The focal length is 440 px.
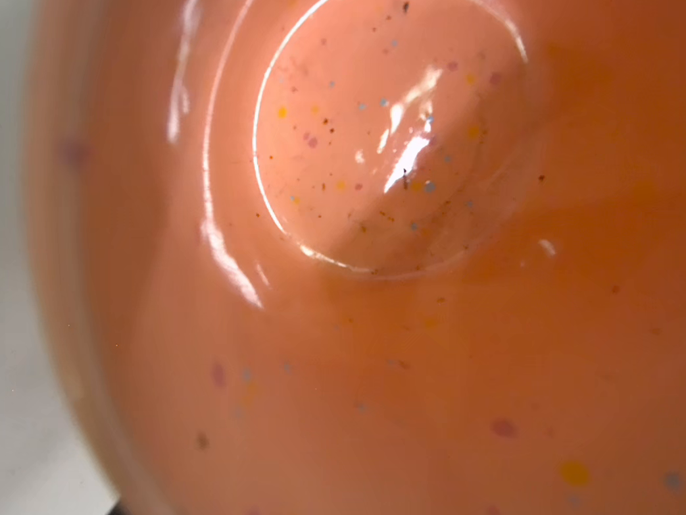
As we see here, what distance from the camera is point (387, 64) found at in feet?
0.364

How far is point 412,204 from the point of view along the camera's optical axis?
123mm

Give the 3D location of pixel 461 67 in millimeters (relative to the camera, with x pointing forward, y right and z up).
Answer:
(114, 29, 45)

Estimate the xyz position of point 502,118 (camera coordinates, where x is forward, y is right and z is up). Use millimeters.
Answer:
(120, 40, 34)

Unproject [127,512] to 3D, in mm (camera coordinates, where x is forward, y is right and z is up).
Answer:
(67, -34, -37)

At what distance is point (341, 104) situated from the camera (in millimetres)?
112

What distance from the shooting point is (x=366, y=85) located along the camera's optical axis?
0.112 meters

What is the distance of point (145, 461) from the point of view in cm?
6.8

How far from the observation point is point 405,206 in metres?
0.123

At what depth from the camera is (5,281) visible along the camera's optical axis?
12.0 centimetres

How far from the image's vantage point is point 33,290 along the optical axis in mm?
122

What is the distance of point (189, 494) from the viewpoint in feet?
0.225
